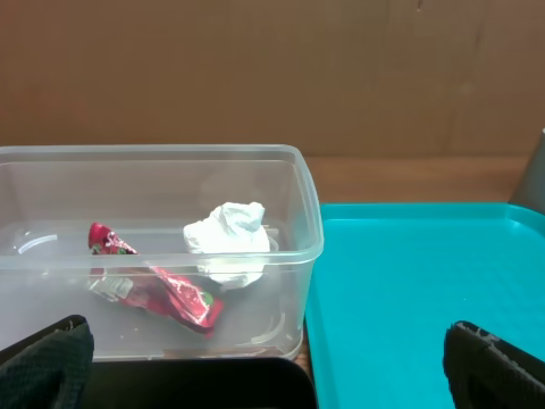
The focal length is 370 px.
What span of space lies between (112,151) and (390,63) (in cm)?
41.7

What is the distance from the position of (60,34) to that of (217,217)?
411mm

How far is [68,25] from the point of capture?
52.6 centimetres

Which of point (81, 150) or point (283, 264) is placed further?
point (81, 150)

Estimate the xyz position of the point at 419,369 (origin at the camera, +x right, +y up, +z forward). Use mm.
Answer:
(108, -122, 271)

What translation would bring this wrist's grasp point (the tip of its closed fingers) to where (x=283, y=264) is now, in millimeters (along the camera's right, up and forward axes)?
(8, -2, 127)

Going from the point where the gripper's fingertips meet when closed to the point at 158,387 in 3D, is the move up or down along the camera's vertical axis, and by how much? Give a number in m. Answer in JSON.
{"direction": "down", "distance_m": 0.084}

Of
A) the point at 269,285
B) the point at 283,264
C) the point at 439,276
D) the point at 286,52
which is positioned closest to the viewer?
the point at 283,264

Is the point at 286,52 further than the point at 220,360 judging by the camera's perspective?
Yes

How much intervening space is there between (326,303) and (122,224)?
0.243 meters

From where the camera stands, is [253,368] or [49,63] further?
[49,63]

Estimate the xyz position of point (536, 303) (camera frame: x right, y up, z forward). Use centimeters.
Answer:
(23.8, -9.0, 33.0)

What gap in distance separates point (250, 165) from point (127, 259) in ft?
0.605

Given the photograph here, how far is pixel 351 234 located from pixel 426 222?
0.329 ft

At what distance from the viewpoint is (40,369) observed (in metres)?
0.074

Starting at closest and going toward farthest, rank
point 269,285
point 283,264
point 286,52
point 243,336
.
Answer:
point 283,264 < point 269,285 < point 243,336 < point 286,52

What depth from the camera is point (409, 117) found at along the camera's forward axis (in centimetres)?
60.0

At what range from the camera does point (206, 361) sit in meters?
0.230

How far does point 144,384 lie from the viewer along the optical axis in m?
0.233

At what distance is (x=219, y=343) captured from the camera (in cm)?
28.6

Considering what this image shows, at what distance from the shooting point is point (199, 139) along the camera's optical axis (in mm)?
615

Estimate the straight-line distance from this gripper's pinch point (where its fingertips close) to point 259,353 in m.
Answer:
0.201

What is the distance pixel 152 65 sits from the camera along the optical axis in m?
0.554

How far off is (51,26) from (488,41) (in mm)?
641

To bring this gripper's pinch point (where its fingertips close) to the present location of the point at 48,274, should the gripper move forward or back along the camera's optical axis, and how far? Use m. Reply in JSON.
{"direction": "forward", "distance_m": 0.127}

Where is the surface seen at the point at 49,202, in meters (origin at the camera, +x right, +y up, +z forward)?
(-0.239, 0.002, 0.392)

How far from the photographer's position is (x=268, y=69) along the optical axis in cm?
55.7
